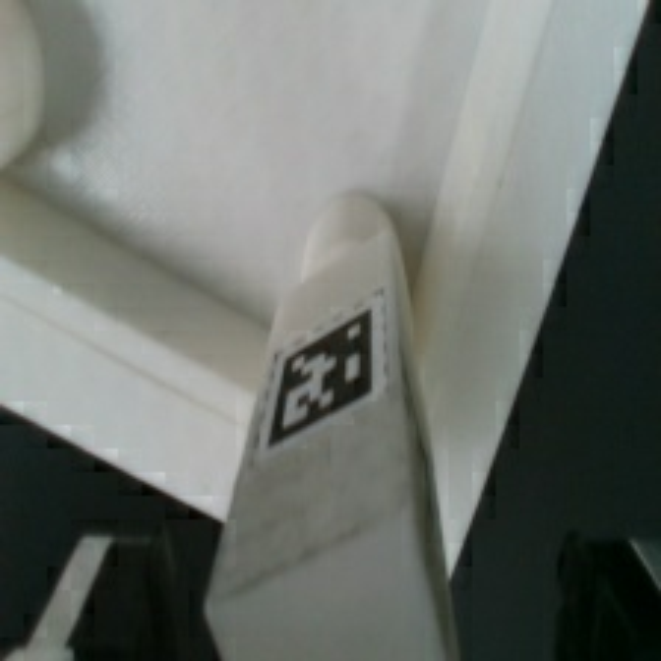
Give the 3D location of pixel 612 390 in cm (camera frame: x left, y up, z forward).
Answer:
(-9.5, -1.3, 16.0)

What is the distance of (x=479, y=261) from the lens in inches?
4.70

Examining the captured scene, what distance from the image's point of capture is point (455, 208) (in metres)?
0.123

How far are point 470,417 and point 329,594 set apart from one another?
0.078 m

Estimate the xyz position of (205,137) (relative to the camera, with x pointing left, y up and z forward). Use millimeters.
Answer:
(39, 31, 138)

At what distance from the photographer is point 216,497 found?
0.140 m

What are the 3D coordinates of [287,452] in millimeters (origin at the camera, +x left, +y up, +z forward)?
(8, -12, 79)

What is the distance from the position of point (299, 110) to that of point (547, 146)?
0.219 ft

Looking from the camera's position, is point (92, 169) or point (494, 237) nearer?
point (494, 237)

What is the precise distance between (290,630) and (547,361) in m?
0.123

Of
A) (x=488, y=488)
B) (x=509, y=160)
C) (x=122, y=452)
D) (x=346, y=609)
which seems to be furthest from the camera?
(x=488, y=488)

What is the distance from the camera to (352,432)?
0.074 m

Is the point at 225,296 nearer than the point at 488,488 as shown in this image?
Yes

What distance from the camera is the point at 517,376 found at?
12.7cm

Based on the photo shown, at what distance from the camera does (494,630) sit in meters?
0.187

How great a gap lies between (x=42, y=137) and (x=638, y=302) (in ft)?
0.617

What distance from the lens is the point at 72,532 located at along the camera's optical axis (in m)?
0.179

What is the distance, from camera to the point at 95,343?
5.10 inches

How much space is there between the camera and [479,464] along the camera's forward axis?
13.4cm

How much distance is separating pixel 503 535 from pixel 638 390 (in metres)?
0.054

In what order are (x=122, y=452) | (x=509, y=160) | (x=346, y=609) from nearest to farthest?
(x=346, y=609), (x=509, y=160), (x=122, y=452)

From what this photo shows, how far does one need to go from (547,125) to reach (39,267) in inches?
5.23

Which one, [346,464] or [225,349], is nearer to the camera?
[346,464]
